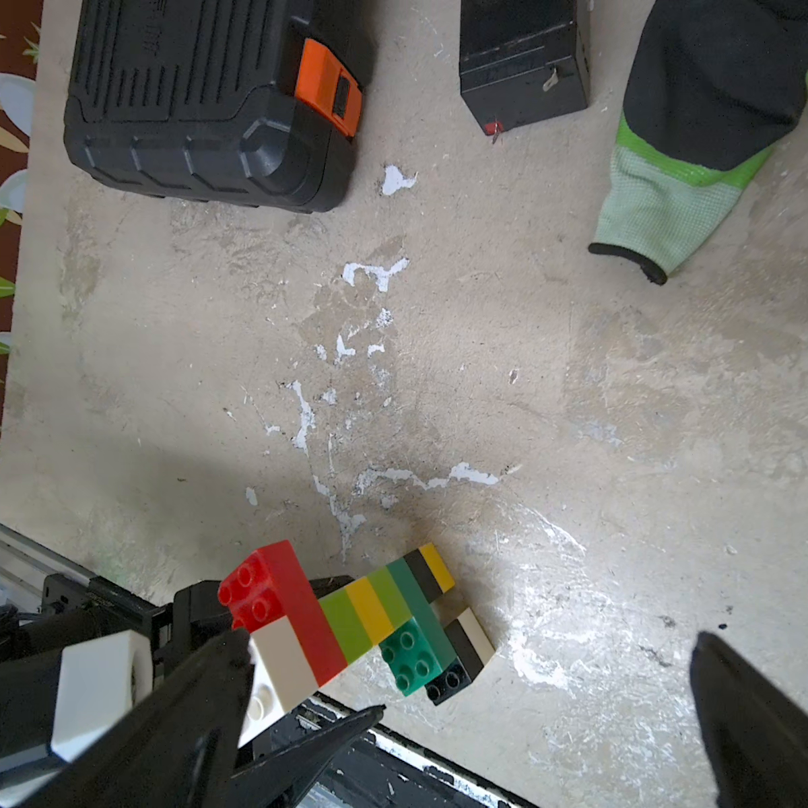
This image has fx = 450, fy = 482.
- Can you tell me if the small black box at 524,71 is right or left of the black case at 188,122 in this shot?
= right
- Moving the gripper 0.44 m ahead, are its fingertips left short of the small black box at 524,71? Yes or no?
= No.
